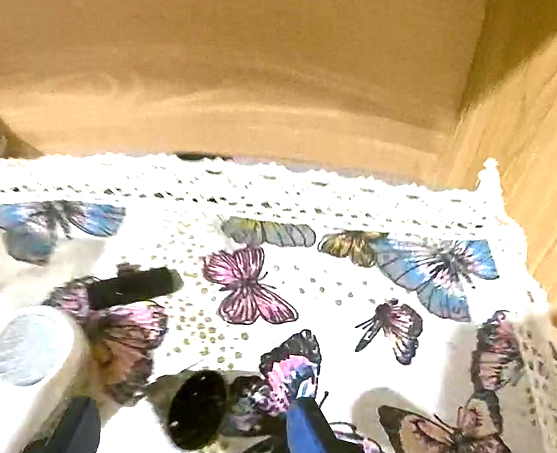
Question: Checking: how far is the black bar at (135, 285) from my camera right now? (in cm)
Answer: 19.3 cm

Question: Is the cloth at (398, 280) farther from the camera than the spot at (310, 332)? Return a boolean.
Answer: true

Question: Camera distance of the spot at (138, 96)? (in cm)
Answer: 28.6 cm

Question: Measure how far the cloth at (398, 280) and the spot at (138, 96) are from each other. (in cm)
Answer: 22.3 cm

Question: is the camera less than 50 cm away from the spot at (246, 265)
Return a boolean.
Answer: true

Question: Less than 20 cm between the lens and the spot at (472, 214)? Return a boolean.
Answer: false

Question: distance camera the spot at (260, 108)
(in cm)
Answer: 30.1 cm

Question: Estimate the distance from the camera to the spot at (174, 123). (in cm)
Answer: 30.3 cm

